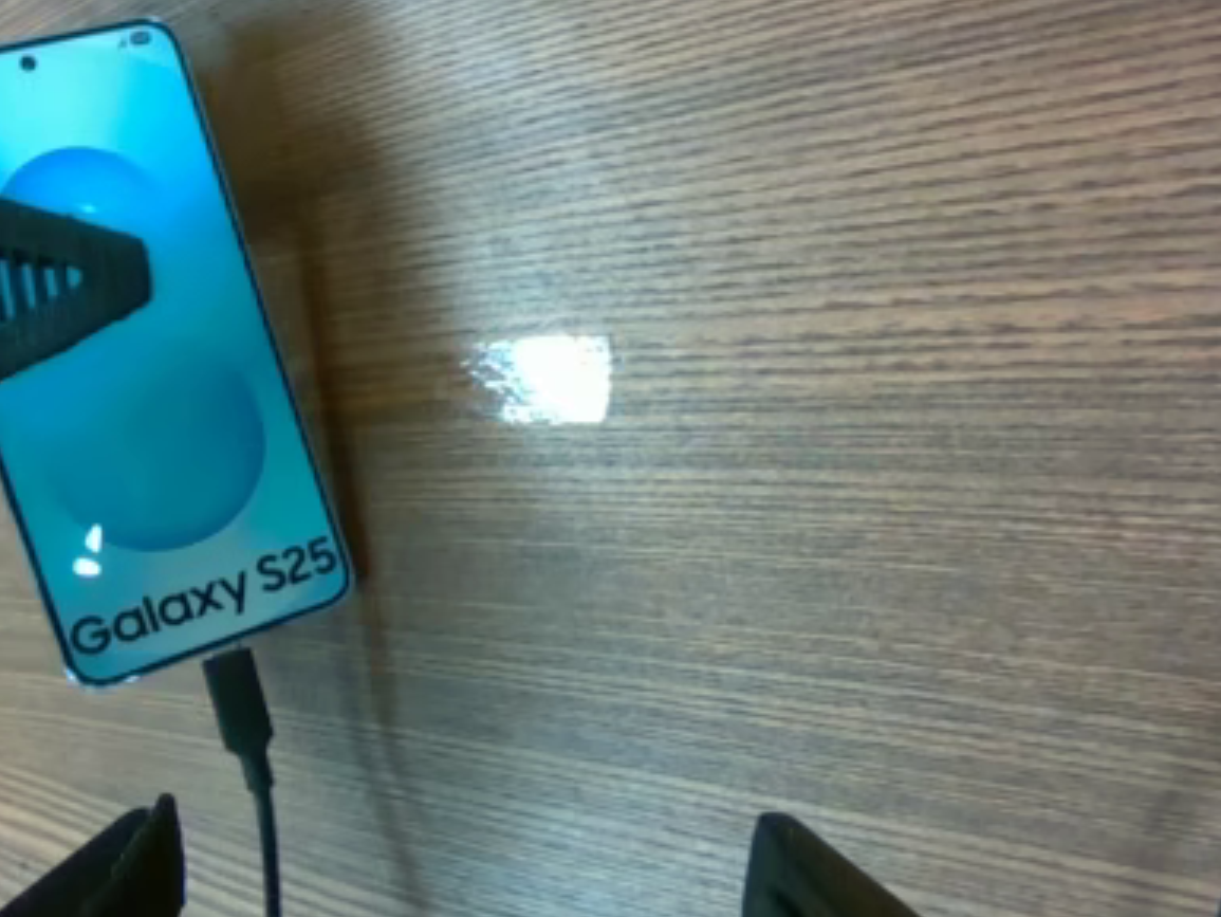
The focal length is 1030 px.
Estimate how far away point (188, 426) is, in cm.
23.7
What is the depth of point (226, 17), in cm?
25.9
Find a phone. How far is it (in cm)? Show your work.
Position in the image: (144, 433)
Endpoints: (16, 44), (221, 641)
Size in pixels = sqrt((221 - 16)^2 + (641 - 44)^2) = 631 px
Real size ≈ 14.0 cm
Depth = focal length * real size / size in pixels = 1030 * 14.0 / 631 = 22.9 cm
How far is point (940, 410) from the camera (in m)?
0.18
